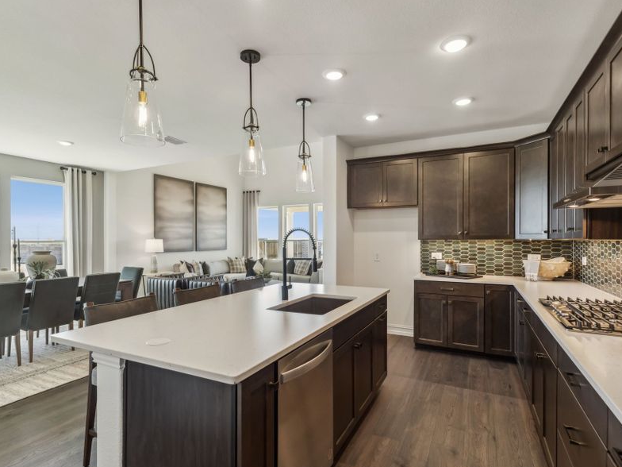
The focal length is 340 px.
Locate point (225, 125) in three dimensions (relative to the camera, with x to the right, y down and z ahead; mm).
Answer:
(-981, -1241, 3913)

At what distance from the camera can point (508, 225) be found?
13.0 ft

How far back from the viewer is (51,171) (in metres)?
5.73

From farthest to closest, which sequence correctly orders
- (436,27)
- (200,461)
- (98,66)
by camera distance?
(98,66)
(436,27)
(200,461)

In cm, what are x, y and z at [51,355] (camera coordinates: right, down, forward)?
(-305, 143, 395)

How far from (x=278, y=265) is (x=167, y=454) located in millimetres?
7575

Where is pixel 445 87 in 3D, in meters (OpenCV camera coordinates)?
(1.16, -1.25, 2.99)

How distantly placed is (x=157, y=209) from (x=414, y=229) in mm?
5370

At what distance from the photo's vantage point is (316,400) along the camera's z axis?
5.72 feet

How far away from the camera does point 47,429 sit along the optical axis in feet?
7.92

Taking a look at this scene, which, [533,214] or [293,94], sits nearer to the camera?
[293,94]

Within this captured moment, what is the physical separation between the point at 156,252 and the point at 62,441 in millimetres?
5234

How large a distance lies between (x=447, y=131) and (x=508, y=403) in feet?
9.90

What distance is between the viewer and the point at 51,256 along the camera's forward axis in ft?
13.6

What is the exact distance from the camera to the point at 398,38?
2225mm

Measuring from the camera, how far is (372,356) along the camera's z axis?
2.70m

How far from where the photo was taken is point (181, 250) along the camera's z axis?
25.5 ft

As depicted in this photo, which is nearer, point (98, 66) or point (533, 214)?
point (98, 66)

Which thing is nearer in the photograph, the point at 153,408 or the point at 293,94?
the point at 153,408

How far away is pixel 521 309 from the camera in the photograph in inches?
121

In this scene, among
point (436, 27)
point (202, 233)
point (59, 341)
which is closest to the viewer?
point (59, 341)

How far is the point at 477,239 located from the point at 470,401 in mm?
1939

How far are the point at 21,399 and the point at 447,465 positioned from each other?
337 centimetres
